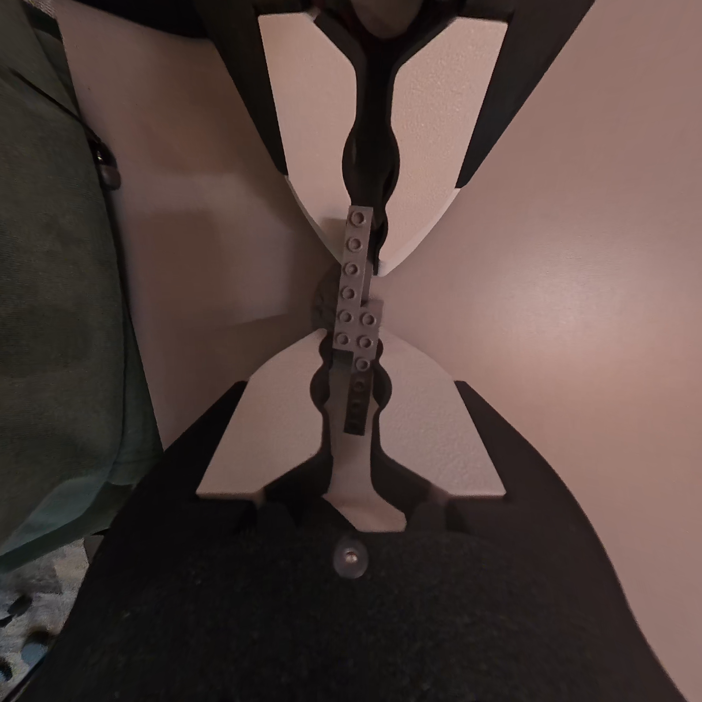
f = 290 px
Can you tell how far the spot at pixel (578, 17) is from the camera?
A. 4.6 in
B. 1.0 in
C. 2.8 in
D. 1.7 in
C. 2.8 in
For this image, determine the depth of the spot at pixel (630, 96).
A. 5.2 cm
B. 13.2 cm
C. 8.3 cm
B. 13.2 cm
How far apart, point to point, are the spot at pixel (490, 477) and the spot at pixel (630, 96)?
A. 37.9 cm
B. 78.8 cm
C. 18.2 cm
C. 18.2 cm
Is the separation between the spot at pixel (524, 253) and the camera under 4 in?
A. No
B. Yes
A. No
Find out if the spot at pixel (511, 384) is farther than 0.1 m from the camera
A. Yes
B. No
A. Yes
